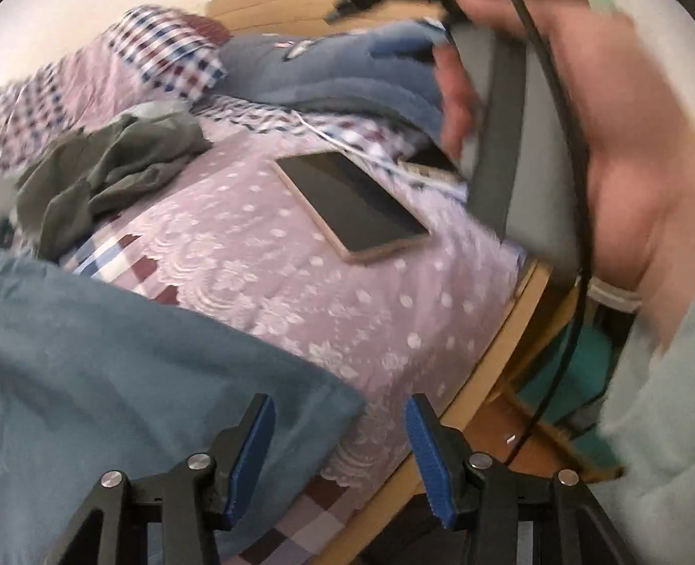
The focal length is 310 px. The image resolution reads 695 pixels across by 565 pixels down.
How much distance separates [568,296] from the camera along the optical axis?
0.40 meters

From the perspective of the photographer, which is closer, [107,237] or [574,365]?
[107,237]

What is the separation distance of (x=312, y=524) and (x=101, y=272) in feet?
0.77

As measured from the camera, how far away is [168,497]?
0.05 metres

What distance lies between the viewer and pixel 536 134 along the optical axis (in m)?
0.08

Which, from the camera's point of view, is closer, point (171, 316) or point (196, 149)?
point (171, 316)

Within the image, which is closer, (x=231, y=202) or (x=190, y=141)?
(x=231, y=202)

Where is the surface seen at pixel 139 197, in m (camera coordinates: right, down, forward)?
(-0.223, -0.100, 0.276)

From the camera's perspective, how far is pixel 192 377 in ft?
0.46

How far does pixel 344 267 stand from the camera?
20.6 cm

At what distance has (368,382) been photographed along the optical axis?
6.24 inches

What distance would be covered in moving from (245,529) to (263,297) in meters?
0.13

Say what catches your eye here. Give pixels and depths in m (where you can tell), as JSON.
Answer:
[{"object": "white cable", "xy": [343, 146]}, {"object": "crumpled grey-green garment", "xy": [111, 169], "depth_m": 0.268}, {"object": "teal-blue garment", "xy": [106, 376], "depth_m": 0.134}, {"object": "phone", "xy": [351, 204], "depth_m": 0.251}, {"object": "wooden bed rail", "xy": [464, 406], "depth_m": 0.215}]

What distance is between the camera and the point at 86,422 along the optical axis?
0.363 feet

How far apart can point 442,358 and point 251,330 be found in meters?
0.12

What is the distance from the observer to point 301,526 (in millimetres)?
119

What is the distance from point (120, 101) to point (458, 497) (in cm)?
81.5

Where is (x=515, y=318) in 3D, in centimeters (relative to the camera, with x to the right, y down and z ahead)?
(16.8, 3.1, 27.7)
